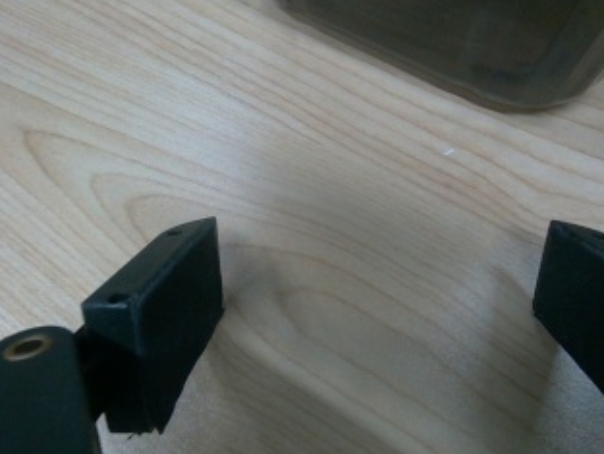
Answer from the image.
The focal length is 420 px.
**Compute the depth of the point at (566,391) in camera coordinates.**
The camera sees the point at (566,391) at a depth of 8.8 centimeters.

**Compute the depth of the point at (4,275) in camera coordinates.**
The camera sees the point at (4,275) at a depth of 11.3 centimeters.

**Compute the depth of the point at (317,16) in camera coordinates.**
The camera sees the point at (317,16) at a depth of 15.2 centimeters.

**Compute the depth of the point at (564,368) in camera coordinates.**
The camera sees the point at (564,368) at a depth of 9.0 centimeters.

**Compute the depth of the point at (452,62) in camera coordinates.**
The camera sees the point at (452,62) at a depth of 13.1 centimeters.

